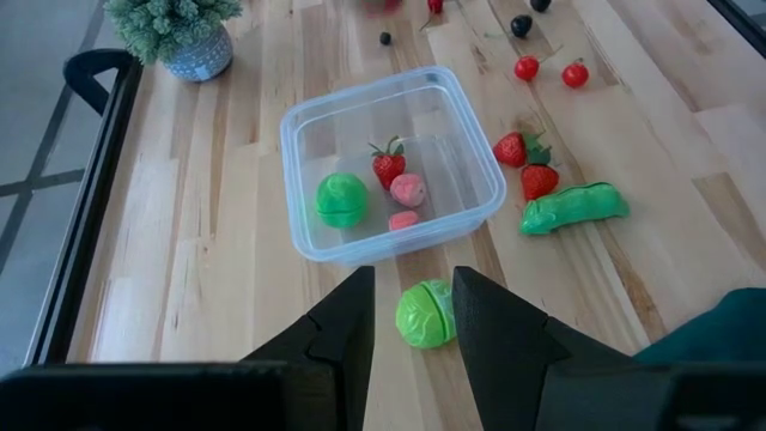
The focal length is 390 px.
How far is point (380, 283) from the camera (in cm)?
34.6
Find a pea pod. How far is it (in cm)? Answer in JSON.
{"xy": [572, 206], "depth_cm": 32.2}
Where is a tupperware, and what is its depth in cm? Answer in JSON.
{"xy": [372, 91], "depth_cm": 37.8}
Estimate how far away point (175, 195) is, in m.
0.440
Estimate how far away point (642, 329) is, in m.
0.291
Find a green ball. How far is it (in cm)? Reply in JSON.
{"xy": [341, 199], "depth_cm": 34.8}
